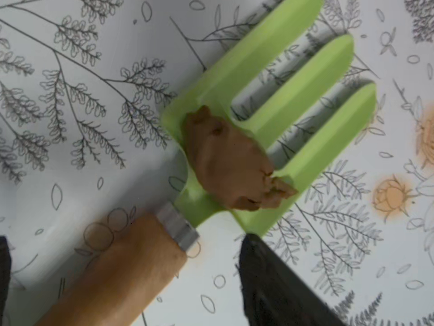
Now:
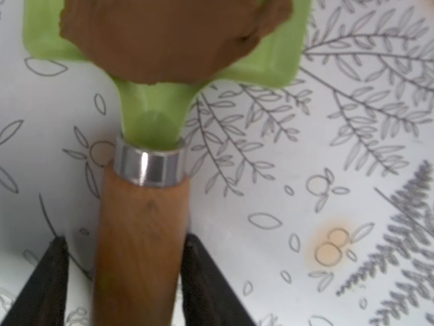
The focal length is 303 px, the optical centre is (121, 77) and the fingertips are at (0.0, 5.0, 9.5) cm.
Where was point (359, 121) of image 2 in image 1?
[328, 260]
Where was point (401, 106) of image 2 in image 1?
[348, 257]
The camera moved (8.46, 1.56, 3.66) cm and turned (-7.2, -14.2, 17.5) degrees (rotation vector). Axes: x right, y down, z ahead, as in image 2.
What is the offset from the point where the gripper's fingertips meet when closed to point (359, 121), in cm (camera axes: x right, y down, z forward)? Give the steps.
Same point in image 1: (328, 260)
Lens distortion: small
Corrected for the turn = (328, 260) rotated by (7.2, 14.2, -17.5) degrees = (499, 157)
Parallax in x = 499 - 359 = 140 px
Pixels from centre = 499 - 121 = 378 px
Depth = (focal length * move right - pixels from centre * move ahead) / parallax = (303 * 8.46 - 378 * 3.66) / 140 = (2563.38 - 1383.48) / 140 = 1179.9 / 140 = 8.4 cm
Right of the camera = (x - centre x) * depth / focal length = (359 - 121) * 8.4 / 303 = 6.6 cm
Down from the camera = (y - centre y) * depth / focal length = (121 - 77) * 8.4 / 303 = 1.2 cm
From the fingertips = (right, down, depth) - fingertips = (6.6, 1.2, 8.4) - (0.0, 5.0, 9.5) = (6.6, -3.8, -1.1) cm
Would the fingertips close on that exact spot? no
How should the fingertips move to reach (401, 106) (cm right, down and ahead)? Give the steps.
Same point in image 1: (348, 257)
Lens distortion: small
Corrected for the turn = (348, 257) rotated by (7.2, 14.2, -17.5) degrees = (528, 148)
Parallax in x = 528 - 401 = 127 px
Pixels from centre = 528 - 121 = 407 px
Depth = (focal length * move right - pixels from centre * move ahead) / parallax = (303 * 8.46 - 407 * 3.66) / 127 = (2563.38 - 1489.62) / 127 = 1073.76 / 127 = 8.5 cm
Right of the camera = (x - centre x) * depth / focal length = (401 - 121) * 8.5 / 303 = 7.9 cm
Down from the camera = (y - centre y) * depth / focal length = (106 - 77) * 8.5 / 303 = 0.8 cm
From the fingertips = (right, down, depth) - fingertips = (7.9, 0.8, 8.5) - (0.0, 5.0, 9.5) = (7.9, -4.2, -1.0) cm
Would the fingertips close on that exact spot? no
